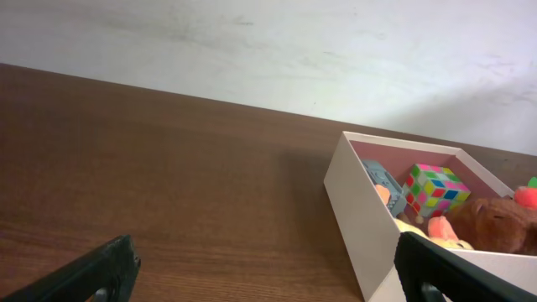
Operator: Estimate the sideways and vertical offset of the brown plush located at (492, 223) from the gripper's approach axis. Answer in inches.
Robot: In the gripper frame, pointing the fingers straight at the brown plush located at (492, 223) calls for a shift of 8.8 in right and 4.3 in down.
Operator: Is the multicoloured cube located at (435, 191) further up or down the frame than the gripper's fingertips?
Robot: In the frame, the multicoloured cube located at (435, 191) appears further up.
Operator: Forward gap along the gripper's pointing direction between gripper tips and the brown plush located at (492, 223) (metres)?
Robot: Around 0.139 m to go.
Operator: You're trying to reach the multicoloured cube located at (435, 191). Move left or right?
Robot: Right for the multicoloured cube located at (435, 191).
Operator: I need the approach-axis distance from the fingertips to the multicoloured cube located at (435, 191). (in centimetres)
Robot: Something like 23.9 cm.
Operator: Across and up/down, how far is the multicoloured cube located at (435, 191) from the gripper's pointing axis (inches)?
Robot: The gripper should go 9.0 in right and 5.5 in down.
